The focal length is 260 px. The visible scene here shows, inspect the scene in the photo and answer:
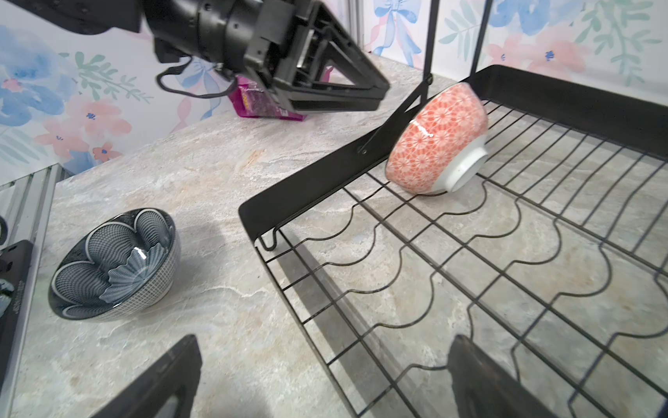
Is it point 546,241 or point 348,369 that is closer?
point 348,369

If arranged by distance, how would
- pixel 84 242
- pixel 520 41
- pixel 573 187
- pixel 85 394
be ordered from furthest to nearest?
1. pixel 520 41
2. pixel 573 187
3. pixel 84 242
4. pixel 85 394

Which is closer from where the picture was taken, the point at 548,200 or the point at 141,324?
the point at 141,324

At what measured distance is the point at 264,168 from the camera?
1.345 ft

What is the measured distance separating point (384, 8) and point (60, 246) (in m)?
0.74

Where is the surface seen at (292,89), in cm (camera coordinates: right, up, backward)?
(-3.3, 8.8, -20.4)

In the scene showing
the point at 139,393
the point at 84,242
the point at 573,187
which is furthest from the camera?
the point at 573,187

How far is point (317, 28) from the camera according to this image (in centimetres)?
20.1

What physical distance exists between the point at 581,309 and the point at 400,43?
0.59 meters

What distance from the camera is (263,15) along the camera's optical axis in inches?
6.87

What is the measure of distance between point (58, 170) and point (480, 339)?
2.339 feet

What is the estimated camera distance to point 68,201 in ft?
1.36

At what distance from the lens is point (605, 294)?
0.756ft

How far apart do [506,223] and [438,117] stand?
0.13 meters

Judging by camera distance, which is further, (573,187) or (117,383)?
(573,187)

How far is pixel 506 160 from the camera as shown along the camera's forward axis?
0.34 metres

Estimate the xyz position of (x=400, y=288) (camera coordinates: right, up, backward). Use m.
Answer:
(0.063, -0.070, -0.255)

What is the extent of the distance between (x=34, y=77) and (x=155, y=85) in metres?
0.17

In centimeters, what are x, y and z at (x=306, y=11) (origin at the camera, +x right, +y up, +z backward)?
(-2.0, 13.3, -18.6)

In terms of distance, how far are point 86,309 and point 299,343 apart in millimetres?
205

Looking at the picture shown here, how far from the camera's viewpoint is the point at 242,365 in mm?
233

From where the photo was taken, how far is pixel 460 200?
309 mm

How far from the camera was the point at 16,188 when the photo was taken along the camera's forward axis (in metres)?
0.46
